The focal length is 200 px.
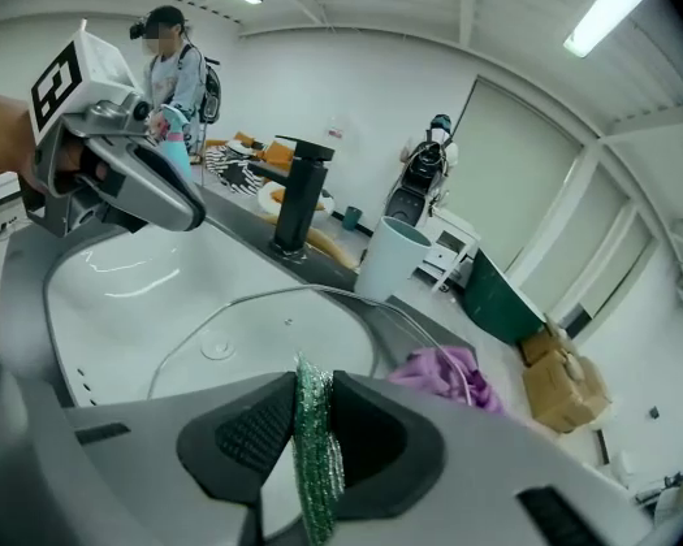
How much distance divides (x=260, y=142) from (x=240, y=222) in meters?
3.734

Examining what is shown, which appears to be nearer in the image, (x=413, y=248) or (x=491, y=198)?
(x=413, y=248)

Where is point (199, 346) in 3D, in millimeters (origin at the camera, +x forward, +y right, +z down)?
(171, -150, 79)

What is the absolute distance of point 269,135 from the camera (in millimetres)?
2927

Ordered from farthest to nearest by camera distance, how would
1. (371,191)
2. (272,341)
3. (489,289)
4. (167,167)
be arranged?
1. (371,191)
2. (489,289)
3. (272,341)
4. (167,167)

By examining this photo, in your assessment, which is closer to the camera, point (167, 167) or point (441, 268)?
point (167, 167)

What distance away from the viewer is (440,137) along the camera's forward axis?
4.856ft

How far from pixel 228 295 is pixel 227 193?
117.47 inches

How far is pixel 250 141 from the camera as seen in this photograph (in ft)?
9.843

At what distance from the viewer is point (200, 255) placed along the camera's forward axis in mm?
268

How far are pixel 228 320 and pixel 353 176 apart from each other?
2932mm

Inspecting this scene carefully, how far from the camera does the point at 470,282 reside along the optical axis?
220.9 cm

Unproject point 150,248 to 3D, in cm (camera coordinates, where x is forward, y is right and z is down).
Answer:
(22.8, -30.0, -4.1)

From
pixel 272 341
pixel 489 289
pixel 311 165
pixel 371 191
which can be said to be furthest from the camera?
pixel 371 191

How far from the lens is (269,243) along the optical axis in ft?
1.086

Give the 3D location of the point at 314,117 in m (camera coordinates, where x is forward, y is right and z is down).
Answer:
(2.571, -0.368, -2.402)

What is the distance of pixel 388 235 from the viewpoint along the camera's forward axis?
0.782ft

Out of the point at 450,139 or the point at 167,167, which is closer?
the point at 167,167

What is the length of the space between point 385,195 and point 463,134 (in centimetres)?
131.1

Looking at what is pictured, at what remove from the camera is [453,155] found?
1527 mm

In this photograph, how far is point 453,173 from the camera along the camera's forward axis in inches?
88.92

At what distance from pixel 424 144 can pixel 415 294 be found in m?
1.442

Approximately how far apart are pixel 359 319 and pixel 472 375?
0.168 meters
